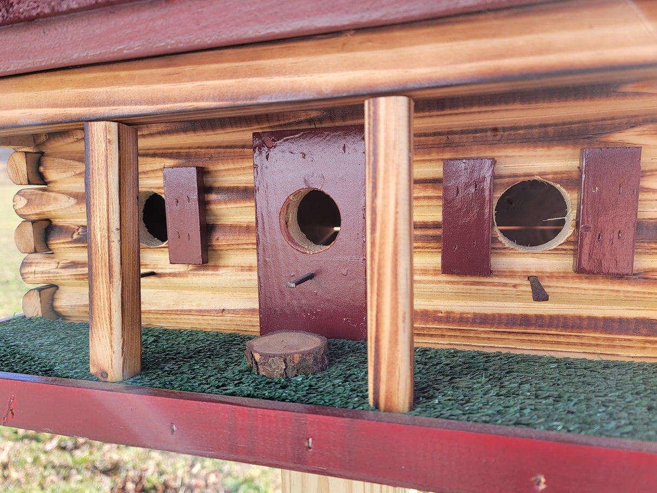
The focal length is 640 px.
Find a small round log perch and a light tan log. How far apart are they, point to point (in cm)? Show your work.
Small round log perch: pixel (287, 354), depth ≈ 36.0 cm
Light tan log: pixel (389, 254), depth ≈ 30.5 cm
Difference across the image ≈ 7.7 cm
Depth difference = 36.0 - 30.5 = 5.5 cm
Distance = √(difference across the image² + depth difference²) = √(7.7² + 5.5²) = 9.5 cm
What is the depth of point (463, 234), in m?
0.386
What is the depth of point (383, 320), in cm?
30.9
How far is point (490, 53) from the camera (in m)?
0.281
